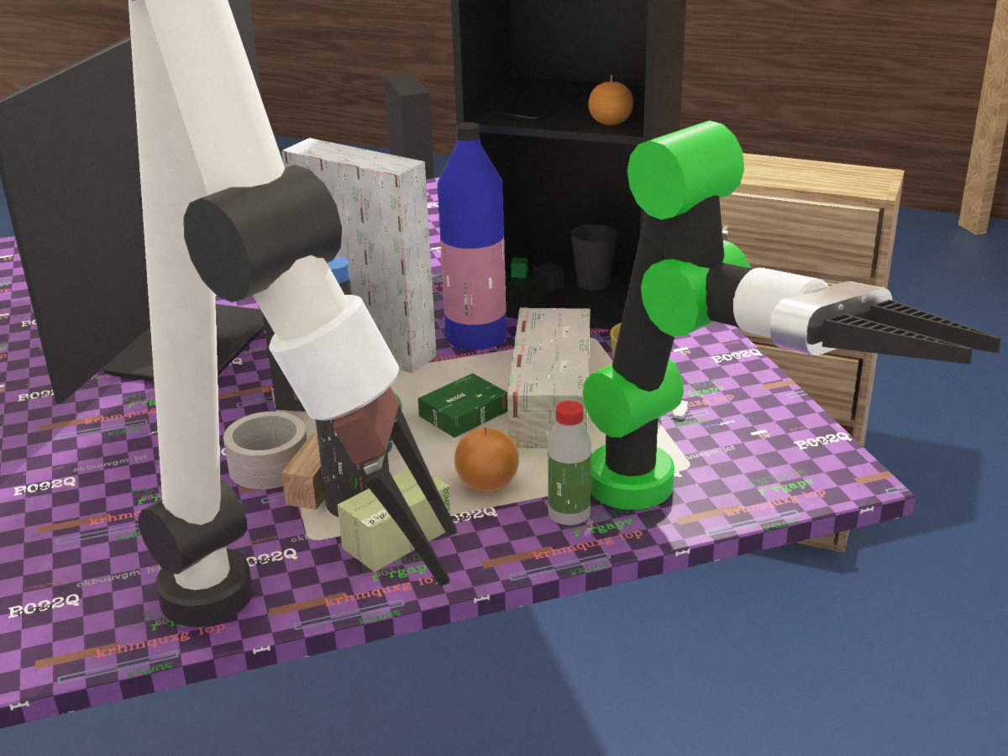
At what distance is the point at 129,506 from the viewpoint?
141.8 centimetres

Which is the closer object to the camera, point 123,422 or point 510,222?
point 123,422

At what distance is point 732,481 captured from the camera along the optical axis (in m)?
1.430

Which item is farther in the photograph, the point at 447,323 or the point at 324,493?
the point at 447,323

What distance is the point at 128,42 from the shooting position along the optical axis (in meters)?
1.515

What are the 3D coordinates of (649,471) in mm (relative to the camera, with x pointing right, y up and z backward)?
(165, -106, -1388)

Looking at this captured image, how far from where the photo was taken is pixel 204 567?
4.002 ft

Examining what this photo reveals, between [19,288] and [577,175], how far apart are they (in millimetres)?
896

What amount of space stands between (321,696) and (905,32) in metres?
3.095

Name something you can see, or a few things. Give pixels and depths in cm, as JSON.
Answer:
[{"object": "box", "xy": [463, 405], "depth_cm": 153.8}]

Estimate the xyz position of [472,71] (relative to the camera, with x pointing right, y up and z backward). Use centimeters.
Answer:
(-4.3, 42.0, -168.0)

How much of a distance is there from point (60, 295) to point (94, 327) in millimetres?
84

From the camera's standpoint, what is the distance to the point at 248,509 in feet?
4.615

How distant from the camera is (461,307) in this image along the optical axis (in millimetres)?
1691

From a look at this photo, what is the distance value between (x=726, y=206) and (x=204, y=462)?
61.98 inches

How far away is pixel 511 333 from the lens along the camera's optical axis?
5.775ft

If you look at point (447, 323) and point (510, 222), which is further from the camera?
point (510, 222)

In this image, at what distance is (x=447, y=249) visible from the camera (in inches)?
65.40
